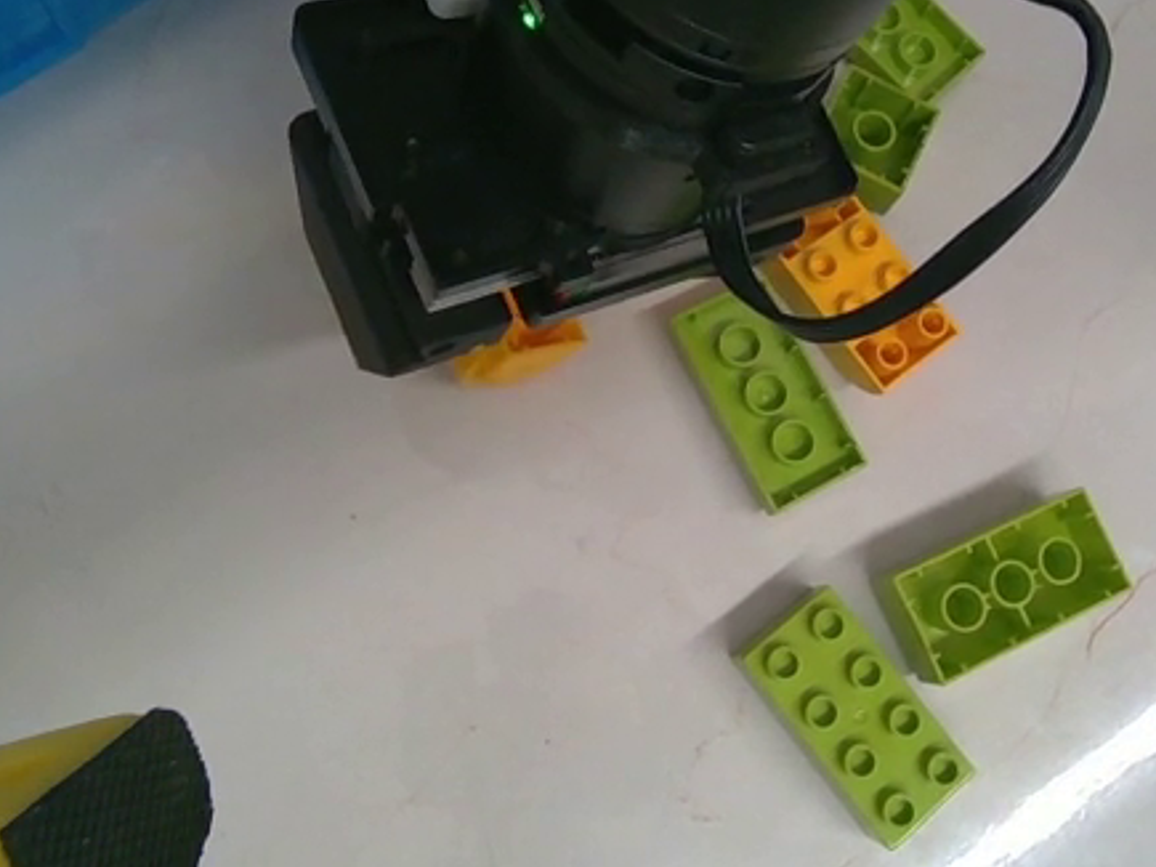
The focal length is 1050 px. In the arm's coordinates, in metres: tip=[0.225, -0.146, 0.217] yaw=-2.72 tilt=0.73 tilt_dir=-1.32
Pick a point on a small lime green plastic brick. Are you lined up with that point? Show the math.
Small lime green plastic brick: pixel (1021, 578)
Spot straight below the gripper: (599, 696)
Offset right in the picture ≈ 0.117 m
Offset up in the picture ≈ 0.030 m
Picture right, in the arm's axes = (cos(yaw), sin(yaw)) = (cos(-2.72), sin(-2.72)) = (-0.912, -0.409)
Picture up, in the arm's axes = (-sin(yaw), cos(yaw)) = (0.409, -0.912)
Move = offset right × picture right + offset up × picture up = 0.117 × (-0.912, -0.409) + 0.030 × (0.409, -0.912) = (-0.094, -0.075) m
Target = tip + move = (0.225, -0.146) + (-0.094, -0.075) = (0.131, -0.221) m
Length of the move = √((-0.094)² + (-0.075)²) = 0.120 m
Lined up (within 0.02 m)? 0.120 ≥ 0.02, so no
